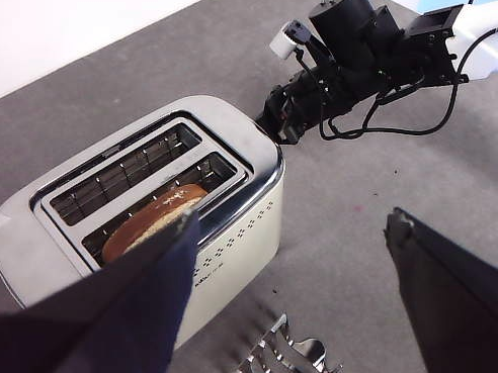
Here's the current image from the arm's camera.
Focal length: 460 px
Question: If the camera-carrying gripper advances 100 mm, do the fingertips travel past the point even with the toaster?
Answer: No

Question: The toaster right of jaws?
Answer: No

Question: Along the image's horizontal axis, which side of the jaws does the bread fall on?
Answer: Left

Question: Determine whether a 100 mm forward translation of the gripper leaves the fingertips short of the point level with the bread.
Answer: Yes

